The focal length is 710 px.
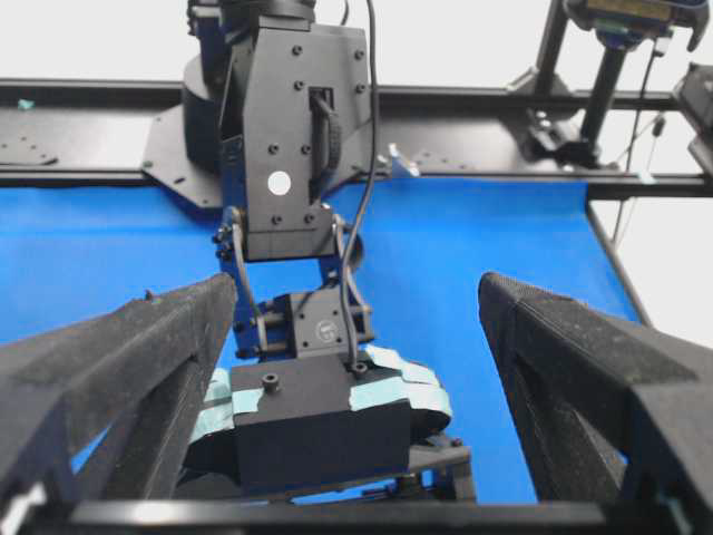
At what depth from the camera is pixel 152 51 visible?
875mm

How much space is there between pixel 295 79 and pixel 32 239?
354mm

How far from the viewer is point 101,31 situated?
2.815 ft

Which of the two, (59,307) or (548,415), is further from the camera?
(59,307)

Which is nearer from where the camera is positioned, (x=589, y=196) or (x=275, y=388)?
(x=275, y=388)

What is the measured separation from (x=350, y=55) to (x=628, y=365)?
26.4 cm

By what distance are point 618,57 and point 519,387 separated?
2.080ft

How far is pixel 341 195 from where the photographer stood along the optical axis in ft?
2.09

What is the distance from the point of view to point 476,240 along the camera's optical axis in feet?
2.04

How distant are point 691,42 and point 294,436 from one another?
13.31 inches

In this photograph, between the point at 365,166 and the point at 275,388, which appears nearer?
the point at 275,388

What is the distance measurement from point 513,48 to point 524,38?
1.7 centimetres

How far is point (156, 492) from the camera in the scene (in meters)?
0.13

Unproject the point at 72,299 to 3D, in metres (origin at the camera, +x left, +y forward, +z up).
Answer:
(0.206, 0.537, -0.028)

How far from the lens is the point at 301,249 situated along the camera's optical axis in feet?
1.10

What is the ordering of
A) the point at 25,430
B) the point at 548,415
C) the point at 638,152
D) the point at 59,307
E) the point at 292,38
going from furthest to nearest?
the point at 638,152, the point at 59,307, the point at 292,38, the point at 548,415, the point at 25,430

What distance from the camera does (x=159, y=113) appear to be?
29.37 inches

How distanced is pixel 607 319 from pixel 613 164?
654mm

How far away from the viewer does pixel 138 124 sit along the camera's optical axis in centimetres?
72.6

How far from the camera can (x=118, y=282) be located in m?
0.55

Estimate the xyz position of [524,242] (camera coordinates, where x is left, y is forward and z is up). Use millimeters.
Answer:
(-157, 623, 18)

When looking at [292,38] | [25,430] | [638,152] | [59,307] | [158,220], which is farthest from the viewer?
[638,152]

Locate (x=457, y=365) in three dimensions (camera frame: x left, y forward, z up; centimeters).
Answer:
(-8.2, 51.5, -7.4)
